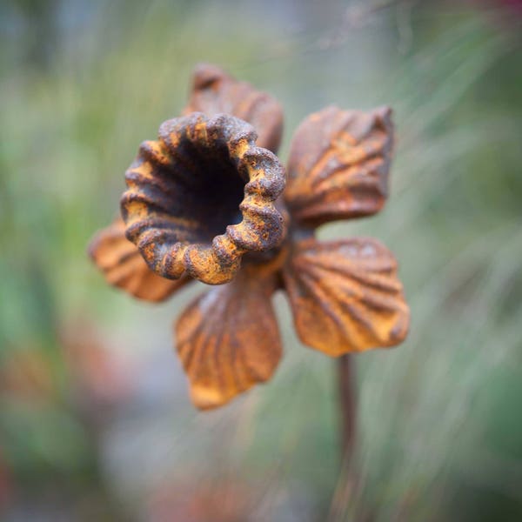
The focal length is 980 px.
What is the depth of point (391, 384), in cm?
40.1
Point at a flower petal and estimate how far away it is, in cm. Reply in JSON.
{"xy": [230, 338], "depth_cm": 28.0}
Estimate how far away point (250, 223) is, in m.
0.231
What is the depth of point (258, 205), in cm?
23.0
